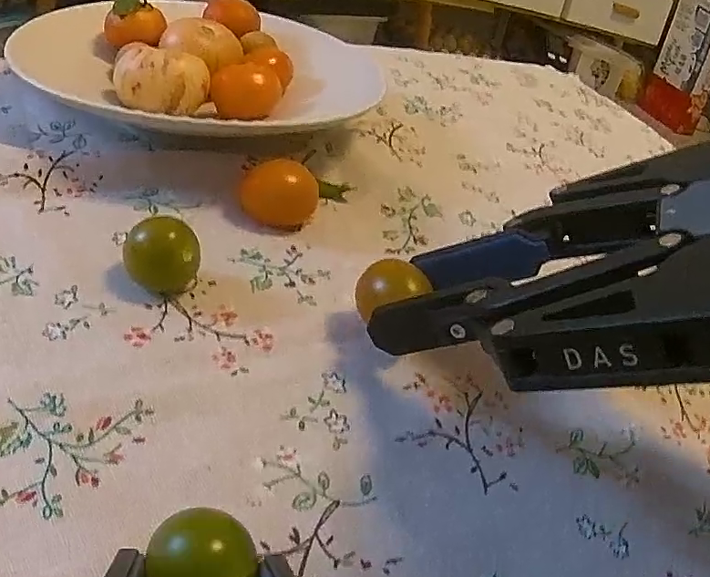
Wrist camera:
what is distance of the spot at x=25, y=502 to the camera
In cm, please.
About 16.5 centimeters.
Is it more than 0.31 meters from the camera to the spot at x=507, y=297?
No.
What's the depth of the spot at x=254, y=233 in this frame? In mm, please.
About 301 millimeters.
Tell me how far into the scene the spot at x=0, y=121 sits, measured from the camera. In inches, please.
About 13.0 inches.
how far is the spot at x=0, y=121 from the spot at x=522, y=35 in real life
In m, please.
About 1.657 meters.
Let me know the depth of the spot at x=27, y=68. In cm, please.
About 30.7 centimeters.
